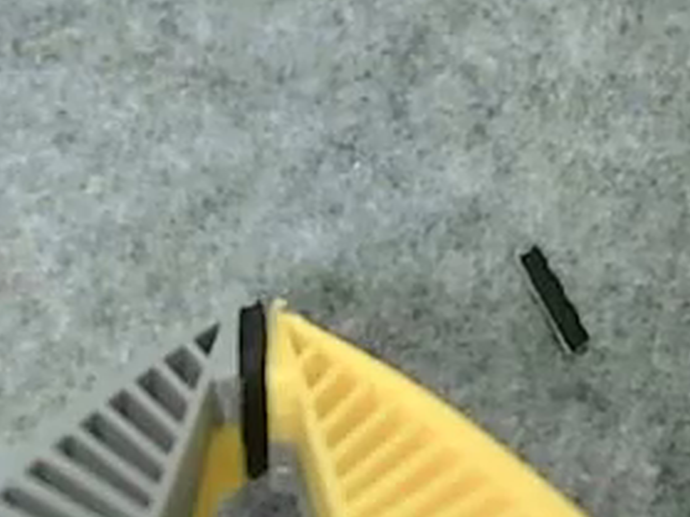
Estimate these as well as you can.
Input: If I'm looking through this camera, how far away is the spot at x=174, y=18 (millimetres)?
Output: Its depth is about 130 millimetres.
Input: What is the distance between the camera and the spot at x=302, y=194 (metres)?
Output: It's 0.132 metres away.
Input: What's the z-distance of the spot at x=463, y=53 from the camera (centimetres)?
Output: Approximately 13.4 centimetres.
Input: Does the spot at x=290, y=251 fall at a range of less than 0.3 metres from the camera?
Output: yes
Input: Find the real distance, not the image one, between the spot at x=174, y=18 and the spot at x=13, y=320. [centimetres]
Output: Approximately 3.9 centimetres.
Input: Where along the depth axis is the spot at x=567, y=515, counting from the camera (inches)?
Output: Around 3.8 inches.
